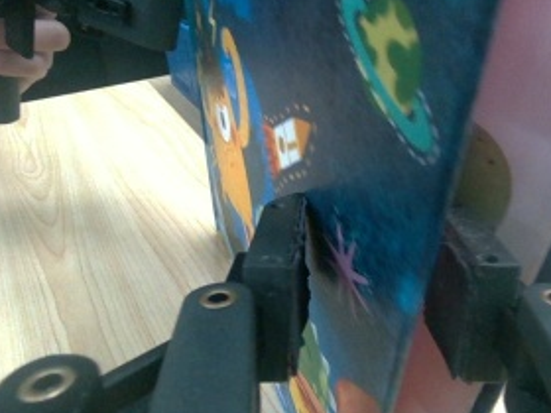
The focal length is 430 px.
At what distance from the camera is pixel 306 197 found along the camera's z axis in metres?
0.11

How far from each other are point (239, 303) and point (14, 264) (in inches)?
11.44

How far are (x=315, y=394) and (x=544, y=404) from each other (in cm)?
9.8

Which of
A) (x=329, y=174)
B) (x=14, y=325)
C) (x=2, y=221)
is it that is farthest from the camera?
(x=2, y=221)

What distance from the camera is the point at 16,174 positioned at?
0.40 meters

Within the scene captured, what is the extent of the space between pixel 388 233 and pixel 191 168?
341mm

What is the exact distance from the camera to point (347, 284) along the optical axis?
93 mm

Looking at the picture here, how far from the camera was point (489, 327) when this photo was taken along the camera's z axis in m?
0.07

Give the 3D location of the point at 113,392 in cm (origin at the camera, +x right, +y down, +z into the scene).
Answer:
(-2.3, 2.7, 6.5)

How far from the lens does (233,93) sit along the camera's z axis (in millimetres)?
180

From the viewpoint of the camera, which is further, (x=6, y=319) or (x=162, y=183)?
(x=162, y=183)

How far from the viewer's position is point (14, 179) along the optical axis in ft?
1.29

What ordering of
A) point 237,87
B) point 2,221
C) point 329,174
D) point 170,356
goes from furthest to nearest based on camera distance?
1. point 2,221
2. point 237,87
3. point 329,174
4. point 170,356

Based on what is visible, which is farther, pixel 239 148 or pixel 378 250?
pixel 239 148

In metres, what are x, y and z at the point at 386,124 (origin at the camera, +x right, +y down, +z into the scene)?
(0.018, -0.013, 0.069)

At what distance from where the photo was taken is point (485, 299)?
0.07m

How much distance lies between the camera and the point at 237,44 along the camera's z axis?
0.16 meters

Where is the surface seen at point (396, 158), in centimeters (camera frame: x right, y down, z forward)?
(2.0, -0.8, 6.8)

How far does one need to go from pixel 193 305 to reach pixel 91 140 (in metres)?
0.42

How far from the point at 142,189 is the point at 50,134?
157 millimetres

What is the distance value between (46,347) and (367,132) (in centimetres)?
24.2

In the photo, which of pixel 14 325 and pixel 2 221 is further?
pixel 2 221

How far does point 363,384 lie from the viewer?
9.5 cm
